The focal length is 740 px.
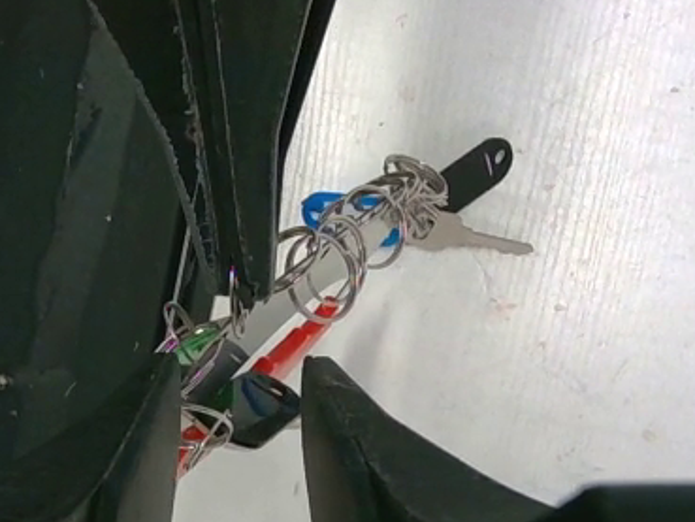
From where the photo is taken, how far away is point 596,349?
0.320 metres

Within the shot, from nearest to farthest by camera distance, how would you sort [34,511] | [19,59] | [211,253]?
[34,511] < [211,253] < [19,59]

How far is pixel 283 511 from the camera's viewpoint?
1.103ft

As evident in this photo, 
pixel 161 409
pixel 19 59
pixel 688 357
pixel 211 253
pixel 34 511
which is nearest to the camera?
pixel 34 511

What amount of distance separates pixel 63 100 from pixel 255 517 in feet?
0.727

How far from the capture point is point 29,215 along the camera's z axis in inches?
14.01

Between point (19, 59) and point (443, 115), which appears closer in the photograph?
point (443, 115)

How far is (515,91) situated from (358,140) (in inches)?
2.70

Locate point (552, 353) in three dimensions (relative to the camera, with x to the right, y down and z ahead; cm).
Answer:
(8.5, 3.9, 32.2)

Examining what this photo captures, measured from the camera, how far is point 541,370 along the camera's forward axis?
322mm

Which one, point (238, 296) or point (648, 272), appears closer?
point (238, 296)

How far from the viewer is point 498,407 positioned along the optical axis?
324 millimetres

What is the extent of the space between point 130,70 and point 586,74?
25.5 centimetres

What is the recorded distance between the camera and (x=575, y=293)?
0.321 metres

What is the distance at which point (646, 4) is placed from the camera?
0.320 m

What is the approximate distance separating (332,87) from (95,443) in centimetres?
26.6

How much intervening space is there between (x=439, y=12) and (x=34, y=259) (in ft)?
0.735

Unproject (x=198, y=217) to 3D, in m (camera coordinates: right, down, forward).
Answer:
(-0.027, -0.008, 0.130)

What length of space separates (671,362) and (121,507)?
284 millimetres

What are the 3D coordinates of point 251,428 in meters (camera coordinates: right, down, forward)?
(-0.024, 0.041, 0.181)

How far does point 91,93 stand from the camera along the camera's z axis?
0.352m

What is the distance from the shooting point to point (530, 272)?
1.063 ft
